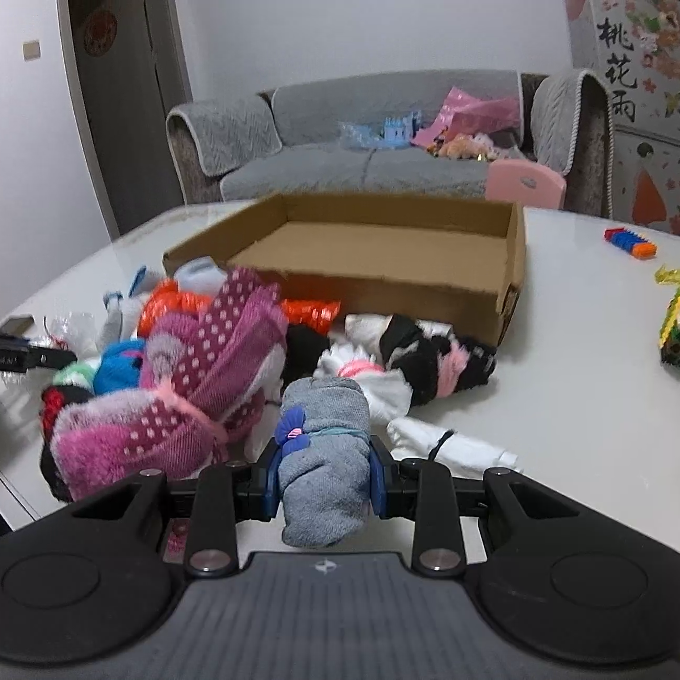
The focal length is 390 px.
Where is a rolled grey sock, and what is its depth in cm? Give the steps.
Location: (325, 450)
Opposite edges: (281, 463), (368, 461)
Apparent span = √((368 − 281)² + (463 − 461)²) = 87 px
Physical span ≈ 2.7 cm
Depth = focal length × physical span ÷ apparent span = 390 × 2.7 ÷ 87 = 12.1 cm
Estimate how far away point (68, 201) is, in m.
1.278
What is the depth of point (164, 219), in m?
0.725
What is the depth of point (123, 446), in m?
0.146
